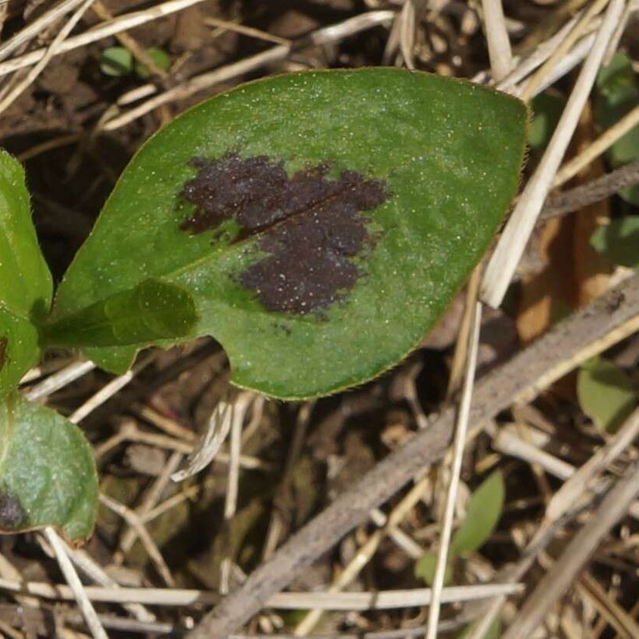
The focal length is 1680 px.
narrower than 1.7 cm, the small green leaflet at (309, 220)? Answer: no
